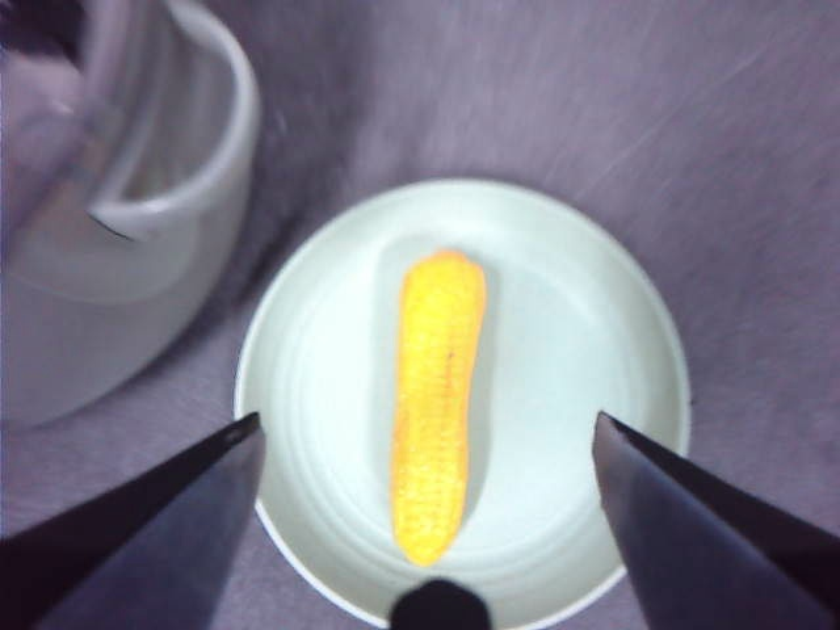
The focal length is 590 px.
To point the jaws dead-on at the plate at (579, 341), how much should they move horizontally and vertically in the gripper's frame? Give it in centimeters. 7.3 cm right, 4.4 cm down
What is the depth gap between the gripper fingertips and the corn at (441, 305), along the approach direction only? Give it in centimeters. Approx. 12.4 cm
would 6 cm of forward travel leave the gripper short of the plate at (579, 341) Yes
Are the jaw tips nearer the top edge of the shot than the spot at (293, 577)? Yes
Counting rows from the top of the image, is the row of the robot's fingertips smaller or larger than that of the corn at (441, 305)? Larger
